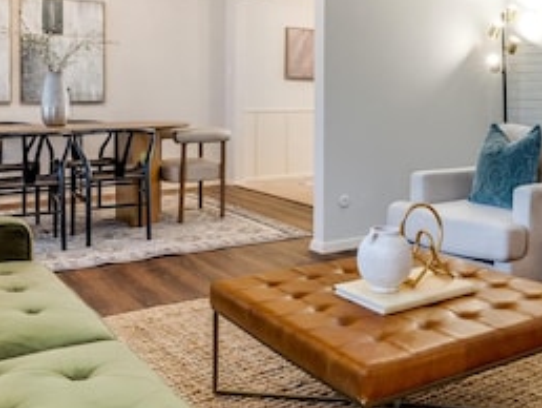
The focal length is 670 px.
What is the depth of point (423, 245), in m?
2.318
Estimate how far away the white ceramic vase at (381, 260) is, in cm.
205.5
